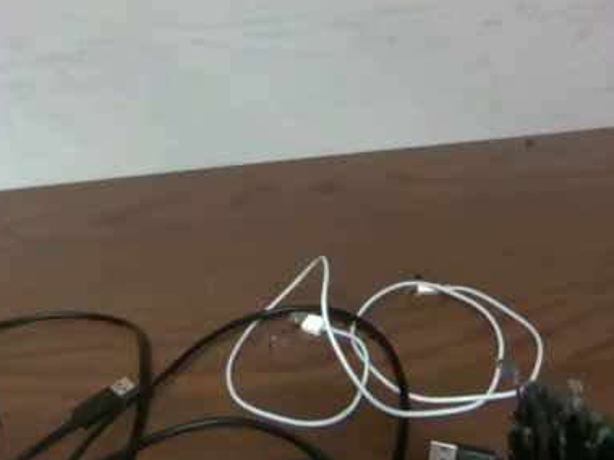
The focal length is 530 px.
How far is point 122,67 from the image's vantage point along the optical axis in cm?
53.8

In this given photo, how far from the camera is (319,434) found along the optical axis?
28.5cm

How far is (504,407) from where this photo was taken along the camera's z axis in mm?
302

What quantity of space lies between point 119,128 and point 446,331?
0.408 meters

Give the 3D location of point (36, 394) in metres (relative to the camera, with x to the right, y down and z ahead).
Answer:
(-0.171, 0.104, 0.310)

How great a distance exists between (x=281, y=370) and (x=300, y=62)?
1.166 feet

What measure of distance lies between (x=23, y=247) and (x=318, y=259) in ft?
0.905

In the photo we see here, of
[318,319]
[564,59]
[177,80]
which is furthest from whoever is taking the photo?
[564,59]

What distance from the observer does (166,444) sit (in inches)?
10.99

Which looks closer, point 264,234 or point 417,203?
point 264,234

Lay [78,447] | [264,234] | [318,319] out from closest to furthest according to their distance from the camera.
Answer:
[78,447] → [318,319] → [264,234]

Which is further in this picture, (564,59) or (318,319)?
(564,59)

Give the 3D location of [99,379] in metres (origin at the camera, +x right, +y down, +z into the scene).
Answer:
(-0.133, 0.097, 0.321)

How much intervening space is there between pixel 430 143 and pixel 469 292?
28.3 cm

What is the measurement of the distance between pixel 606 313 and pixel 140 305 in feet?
1.063

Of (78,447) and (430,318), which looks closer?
(78,447)

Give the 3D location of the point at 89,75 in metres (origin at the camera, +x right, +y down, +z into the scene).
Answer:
(-0.230, -0.164, 0.537)

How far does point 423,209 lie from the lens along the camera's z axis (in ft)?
1.652

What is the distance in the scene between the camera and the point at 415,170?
1.900 feet

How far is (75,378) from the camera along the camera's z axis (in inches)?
12.70

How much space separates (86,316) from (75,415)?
9.9 centimetres

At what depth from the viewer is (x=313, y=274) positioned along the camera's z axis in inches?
16.47

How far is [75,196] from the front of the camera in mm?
554
